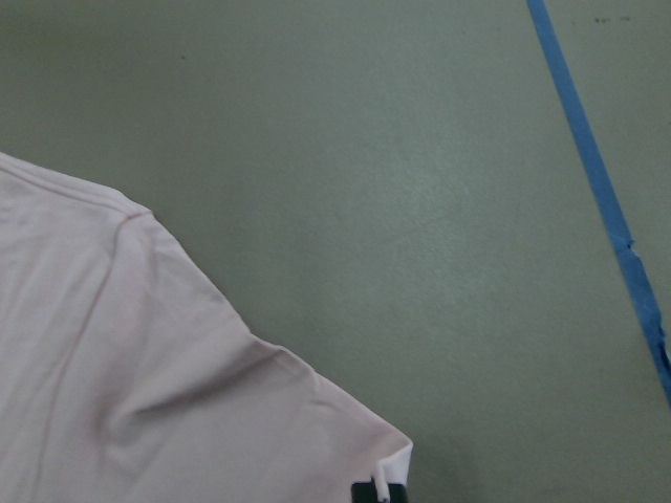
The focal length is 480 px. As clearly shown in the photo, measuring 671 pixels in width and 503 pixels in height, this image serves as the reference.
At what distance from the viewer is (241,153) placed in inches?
10.13

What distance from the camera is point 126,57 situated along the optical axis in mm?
297

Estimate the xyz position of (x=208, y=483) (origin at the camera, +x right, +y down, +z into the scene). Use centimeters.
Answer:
(-4.9, 8.9, 18.3)

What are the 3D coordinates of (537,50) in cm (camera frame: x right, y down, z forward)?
(11.6, -11.5, 28.0)

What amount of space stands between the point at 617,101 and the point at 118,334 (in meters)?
0.28

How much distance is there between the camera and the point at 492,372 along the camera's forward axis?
0.20 metres

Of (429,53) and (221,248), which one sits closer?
(221,248)

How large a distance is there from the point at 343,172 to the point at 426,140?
0.05 metres

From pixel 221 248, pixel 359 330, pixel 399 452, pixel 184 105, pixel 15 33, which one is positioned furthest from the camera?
pixel 15 33

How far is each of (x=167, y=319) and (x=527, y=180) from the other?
0.601 feet

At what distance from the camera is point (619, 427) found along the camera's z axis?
0.607ft

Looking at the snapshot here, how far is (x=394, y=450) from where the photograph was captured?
0.18 meters

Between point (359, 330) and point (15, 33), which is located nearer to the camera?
point (359, 330)

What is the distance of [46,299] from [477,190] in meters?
0.21

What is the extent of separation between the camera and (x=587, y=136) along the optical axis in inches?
9.83

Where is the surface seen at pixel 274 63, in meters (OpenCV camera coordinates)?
(-0.037, -0.110, 0.287)

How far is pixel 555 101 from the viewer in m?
0.26

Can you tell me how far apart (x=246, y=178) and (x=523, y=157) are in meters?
0.14

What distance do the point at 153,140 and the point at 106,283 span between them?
85 mm

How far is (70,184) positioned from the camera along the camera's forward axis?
0.25m

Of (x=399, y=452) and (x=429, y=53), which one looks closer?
(x=399, y=452)

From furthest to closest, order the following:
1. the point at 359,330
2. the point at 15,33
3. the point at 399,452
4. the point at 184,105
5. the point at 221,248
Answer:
1. the point at 15,33
2. the point at 184,105
3. the point at 221,248
4. the point at 359,330
5. the point at 399,452

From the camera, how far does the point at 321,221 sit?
0.23 meters
